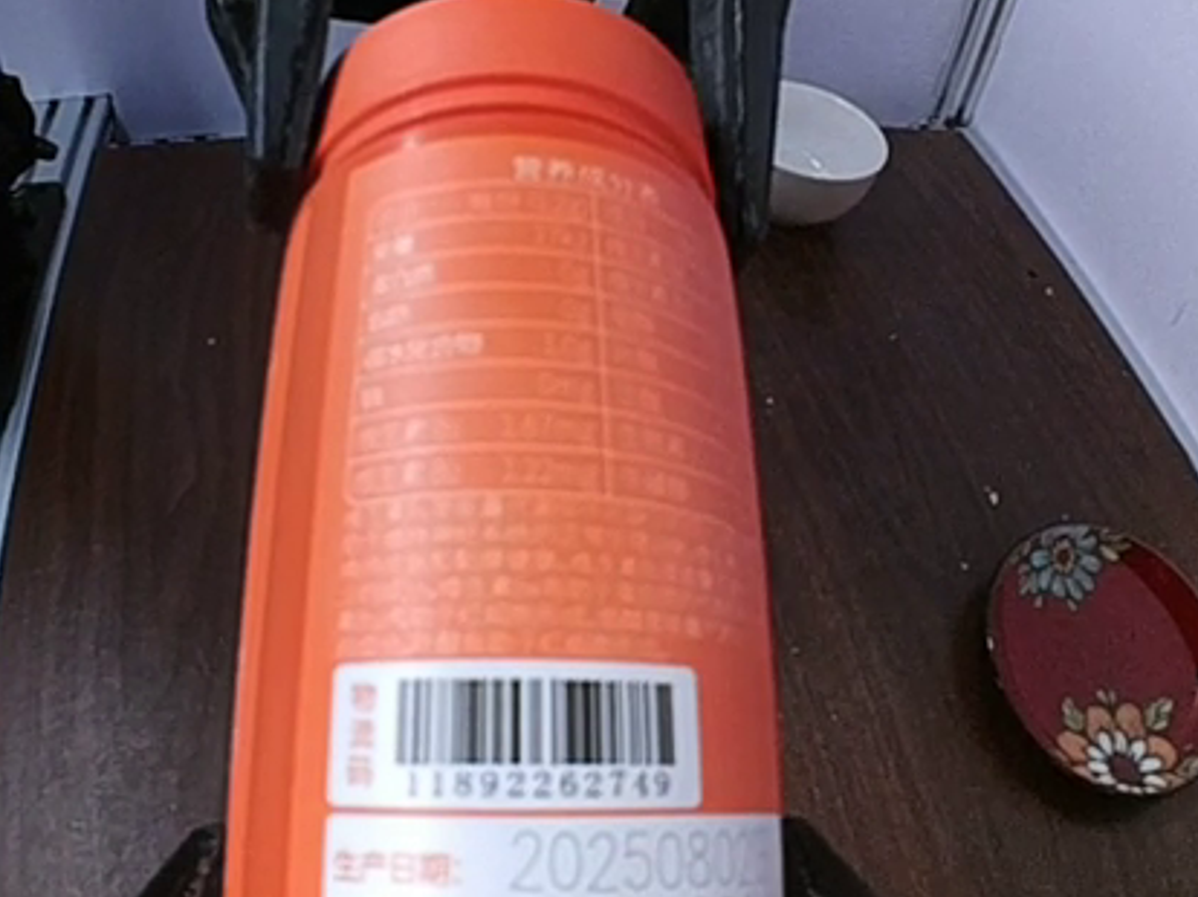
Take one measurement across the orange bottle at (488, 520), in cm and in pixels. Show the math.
Physical size ~ 4.5 cm
Opposite edges: (256, 520), (759, 520)
Size in the image = 759 - 256 = 503 px
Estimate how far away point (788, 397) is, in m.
0.541
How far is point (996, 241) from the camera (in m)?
0.662
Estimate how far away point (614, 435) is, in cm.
7.9
